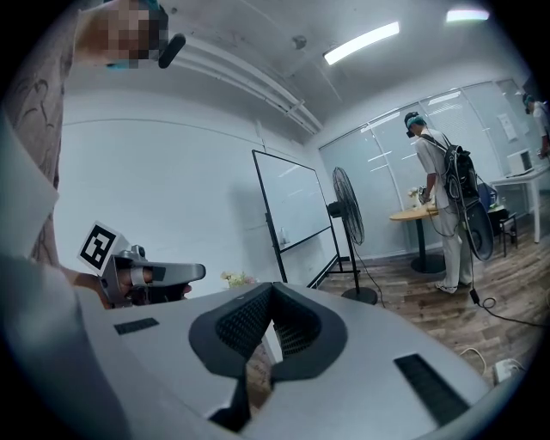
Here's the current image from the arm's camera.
The image puts the point at (253, 246) at a depth of 4 ft.
From where the picture was taken, the point at (381, 201) is about 6 ft away.
When the point at (365, 204) and the point at (198, 201) are compared by camera distance, the farther is the point at (365, 204).
The distance from the camera to the point at (248, 125) is 5 ft.
